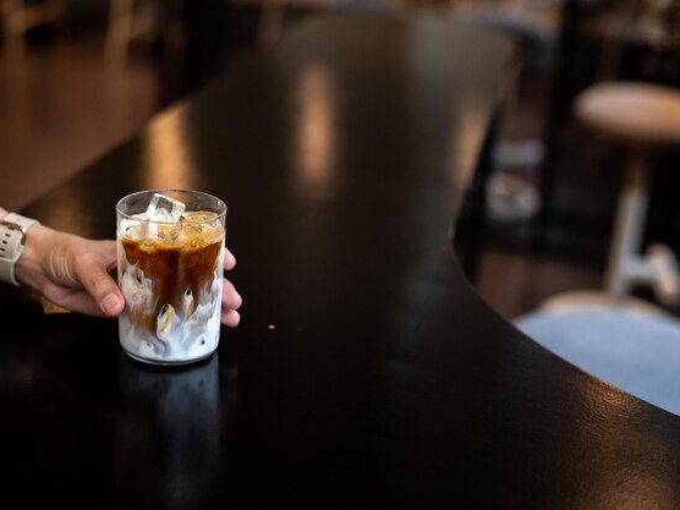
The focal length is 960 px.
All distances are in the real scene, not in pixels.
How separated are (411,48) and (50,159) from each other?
7.50ft

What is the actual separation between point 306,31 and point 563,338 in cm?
152

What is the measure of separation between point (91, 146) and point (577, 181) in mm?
2323

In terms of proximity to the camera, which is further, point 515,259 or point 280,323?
point 515,259

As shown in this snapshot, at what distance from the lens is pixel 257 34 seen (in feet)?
22.3

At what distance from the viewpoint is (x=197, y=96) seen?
2.07 meters

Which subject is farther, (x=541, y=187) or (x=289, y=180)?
(x=541, y=187)

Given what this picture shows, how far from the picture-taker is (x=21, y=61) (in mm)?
6041

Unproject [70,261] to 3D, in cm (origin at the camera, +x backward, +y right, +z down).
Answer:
(-103, -29, 1)

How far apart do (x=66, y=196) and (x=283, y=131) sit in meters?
0.57

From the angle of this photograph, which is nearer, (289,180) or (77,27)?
(289,180)

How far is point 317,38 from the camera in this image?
275 cm

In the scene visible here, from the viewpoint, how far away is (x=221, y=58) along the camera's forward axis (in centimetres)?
594

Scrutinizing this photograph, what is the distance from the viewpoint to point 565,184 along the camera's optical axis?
14.9 ft

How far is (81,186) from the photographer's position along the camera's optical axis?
144 cm

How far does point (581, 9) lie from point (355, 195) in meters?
3.17

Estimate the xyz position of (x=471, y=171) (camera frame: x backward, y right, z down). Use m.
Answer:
(-1.76, 0.24, -0.15)

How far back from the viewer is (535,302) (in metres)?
3.51

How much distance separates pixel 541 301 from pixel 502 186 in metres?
1.10

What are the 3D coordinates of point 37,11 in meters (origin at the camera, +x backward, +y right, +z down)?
(-6.73, -2.12, -1.70)

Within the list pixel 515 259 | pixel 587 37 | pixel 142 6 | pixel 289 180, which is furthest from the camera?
pixel 142 6

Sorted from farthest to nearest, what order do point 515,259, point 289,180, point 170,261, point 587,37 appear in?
point 587,37 > point 515,259 > point 289,180 > point 170,261

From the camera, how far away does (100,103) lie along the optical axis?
5.37 meters
